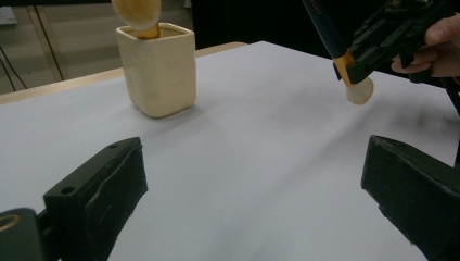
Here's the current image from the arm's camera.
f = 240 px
Input: To grasp the cream cup at (156, 70), what opening width is needed? A rough figure will do. Say it as you would aloud.
Output: Ninety-six millimetres.
